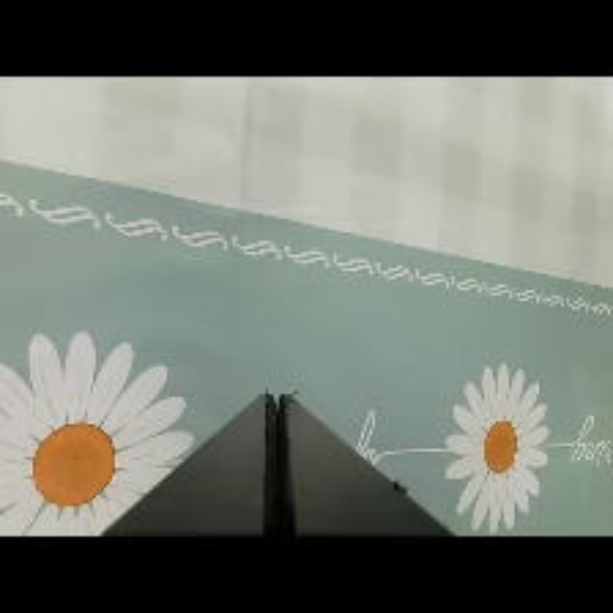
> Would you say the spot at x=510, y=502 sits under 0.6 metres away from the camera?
Yes.
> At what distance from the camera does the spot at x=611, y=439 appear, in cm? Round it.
The spot at x=611, y=439 sits about 55 centimetres away.
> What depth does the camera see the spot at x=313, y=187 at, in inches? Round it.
Roughly 15 inches.
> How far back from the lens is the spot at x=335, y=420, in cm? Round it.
Roughly 38 centimetres.
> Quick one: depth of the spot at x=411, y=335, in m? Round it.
Close to 0.42 metres.
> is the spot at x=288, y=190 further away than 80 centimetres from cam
No.
